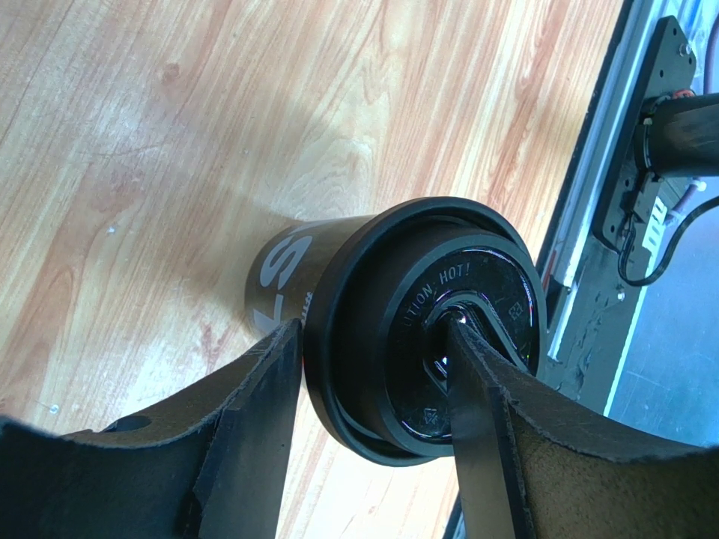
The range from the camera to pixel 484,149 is 12 inches.
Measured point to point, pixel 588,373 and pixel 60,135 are 15 inches apart.
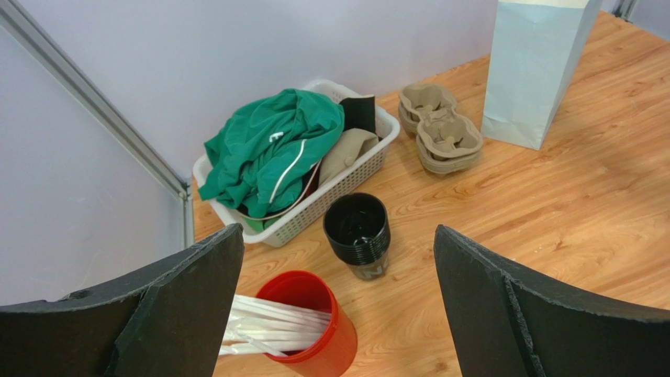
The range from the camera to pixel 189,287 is 4 inches.
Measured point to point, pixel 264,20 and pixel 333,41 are 6 inches apart.
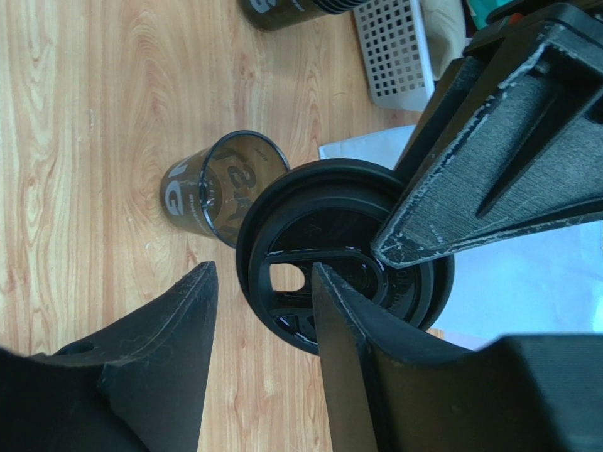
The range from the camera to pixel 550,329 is 14 inches.
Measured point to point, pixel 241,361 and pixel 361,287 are 11 inches apart.
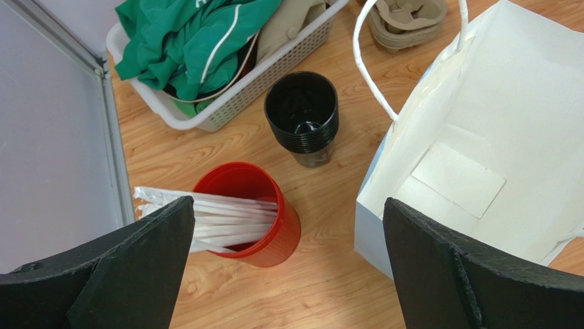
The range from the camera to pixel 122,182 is 25 inches.
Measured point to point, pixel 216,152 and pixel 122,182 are 8 inches apart.
